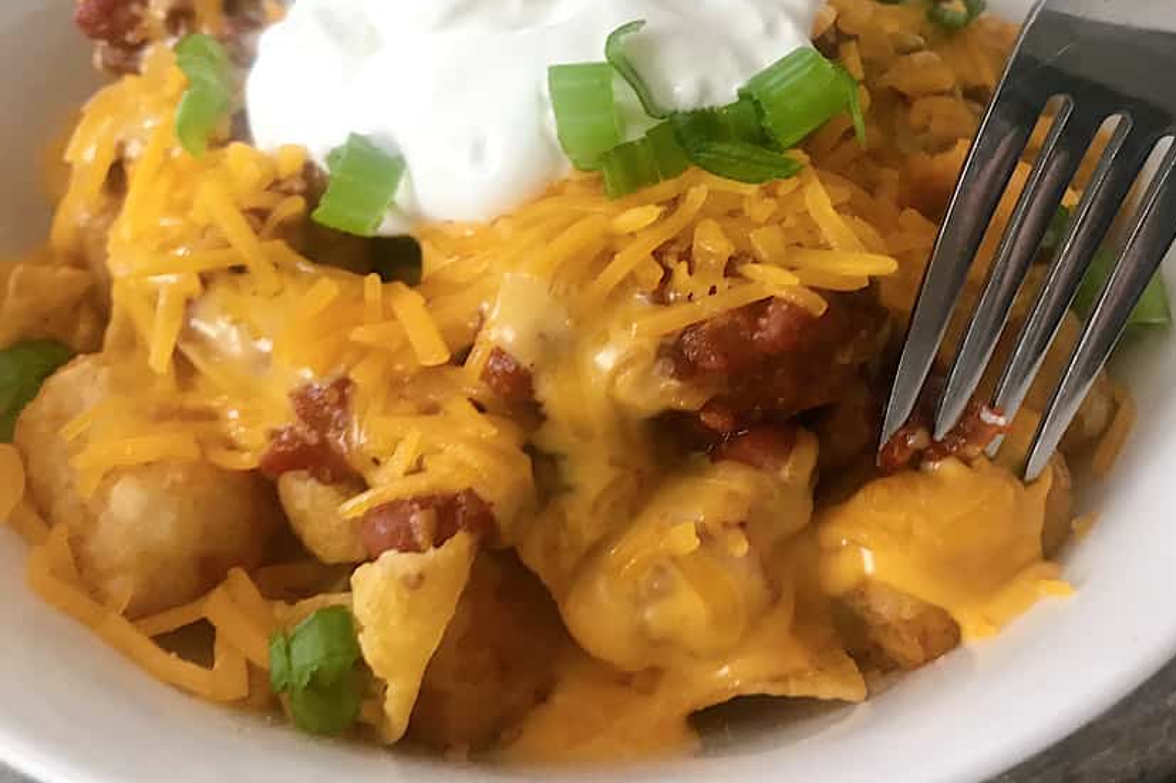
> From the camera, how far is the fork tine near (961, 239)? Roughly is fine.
25 centimetres
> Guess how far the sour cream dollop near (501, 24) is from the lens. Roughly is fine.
26 centimetres
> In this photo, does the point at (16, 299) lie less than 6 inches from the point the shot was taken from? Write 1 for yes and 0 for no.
0
